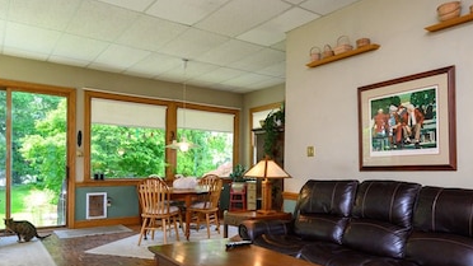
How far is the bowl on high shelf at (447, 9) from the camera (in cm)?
275.4
